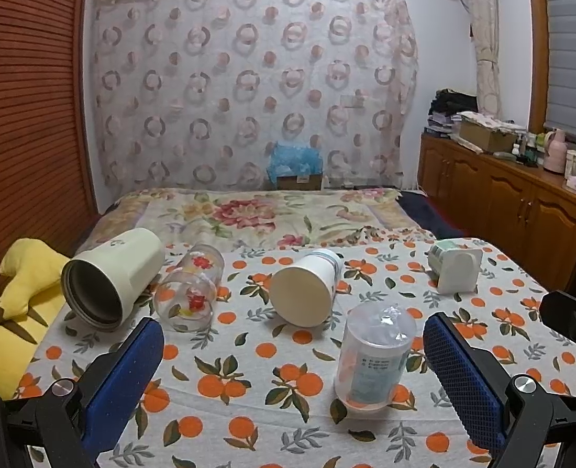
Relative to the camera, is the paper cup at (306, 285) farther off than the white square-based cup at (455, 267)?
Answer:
no
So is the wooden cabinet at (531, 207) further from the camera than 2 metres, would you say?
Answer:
no
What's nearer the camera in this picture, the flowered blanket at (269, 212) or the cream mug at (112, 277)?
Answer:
the cream mug
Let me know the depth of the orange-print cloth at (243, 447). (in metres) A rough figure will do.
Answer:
0.21 metres
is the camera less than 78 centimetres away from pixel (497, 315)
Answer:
yes
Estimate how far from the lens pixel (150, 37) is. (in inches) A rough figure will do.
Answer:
68 inches
